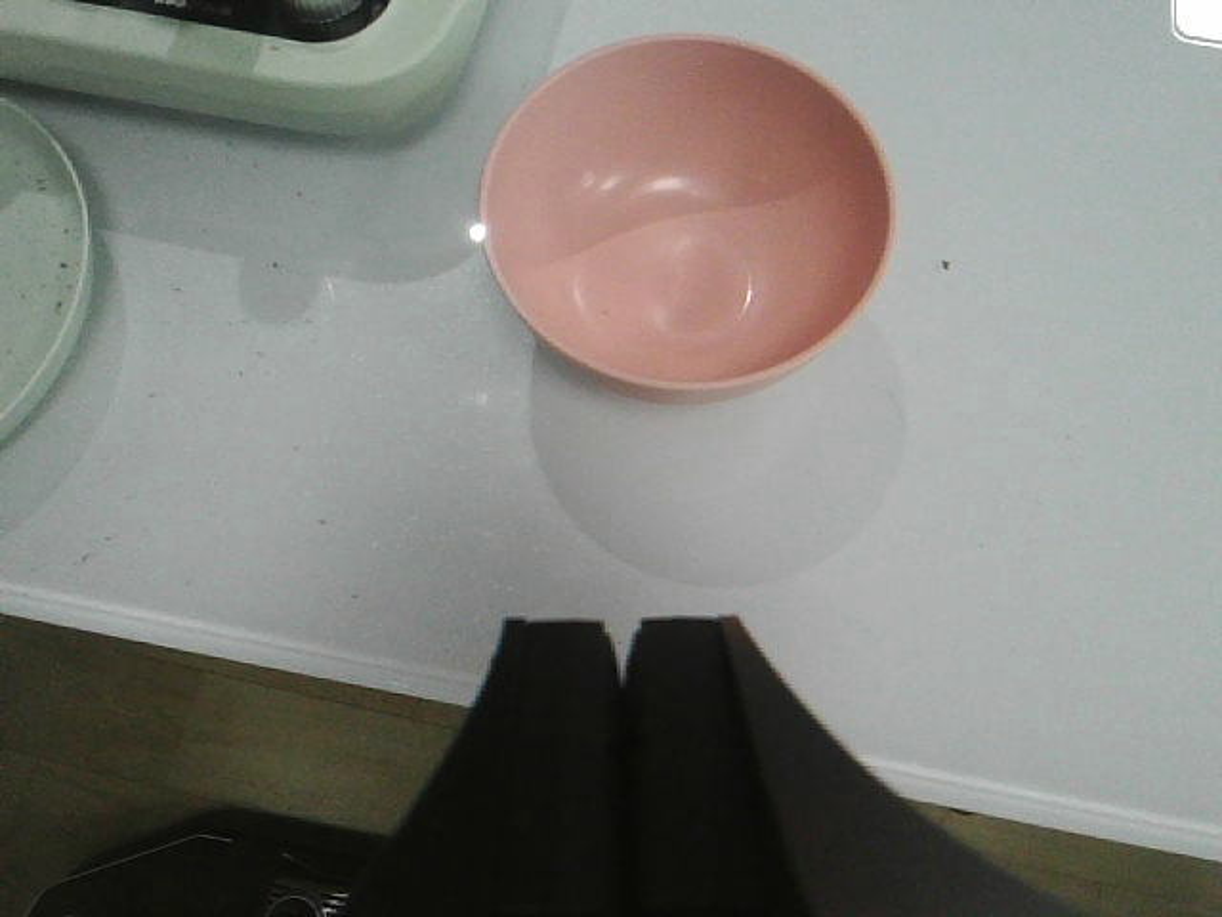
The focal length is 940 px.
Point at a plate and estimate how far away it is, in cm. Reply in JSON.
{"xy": [44, 214], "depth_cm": 36.9}
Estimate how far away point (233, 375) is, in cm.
35.1
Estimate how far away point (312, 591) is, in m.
0.32
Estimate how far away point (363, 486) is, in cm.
33.6
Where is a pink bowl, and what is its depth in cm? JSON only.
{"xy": [684, 205], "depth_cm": 34.6}
